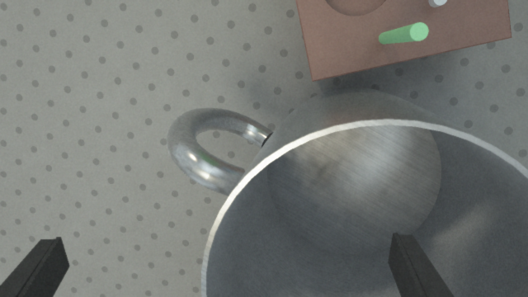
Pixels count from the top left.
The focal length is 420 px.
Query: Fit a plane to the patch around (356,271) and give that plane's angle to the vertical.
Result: 2 deg.
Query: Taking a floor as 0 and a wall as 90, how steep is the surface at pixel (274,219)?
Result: 88 deg.
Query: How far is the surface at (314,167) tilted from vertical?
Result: 90 deg.
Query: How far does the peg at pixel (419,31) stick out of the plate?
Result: 6.0 cm.
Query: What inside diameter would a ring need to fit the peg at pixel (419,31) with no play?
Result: 0.4 cm.
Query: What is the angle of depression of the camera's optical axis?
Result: 75 deg.
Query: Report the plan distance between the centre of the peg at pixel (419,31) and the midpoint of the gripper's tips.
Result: 7.9 cm.
